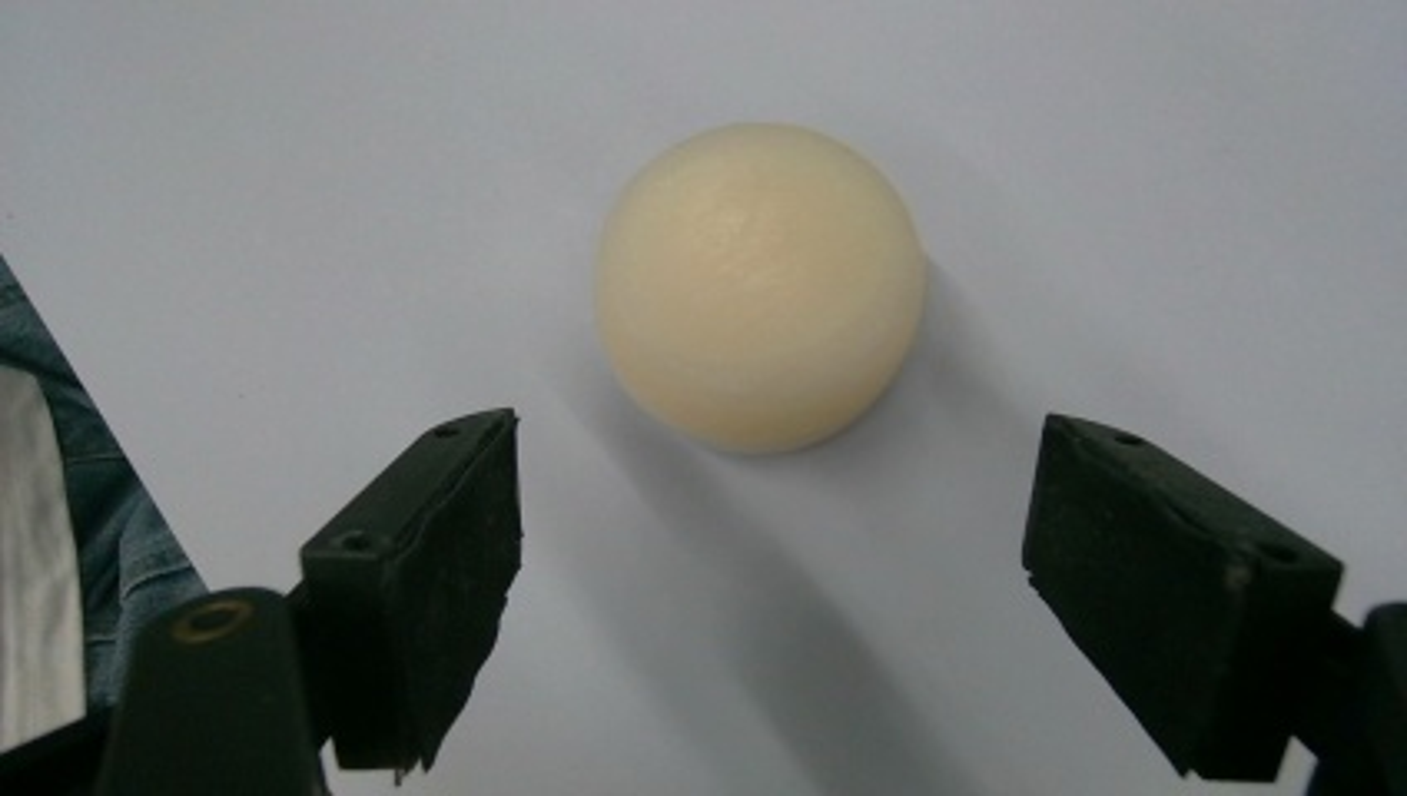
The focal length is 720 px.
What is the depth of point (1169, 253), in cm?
16.7
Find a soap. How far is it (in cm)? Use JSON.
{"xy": [758, 280], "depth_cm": 13.3}
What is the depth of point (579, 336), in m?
0.17
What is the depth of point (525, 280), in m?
0.18
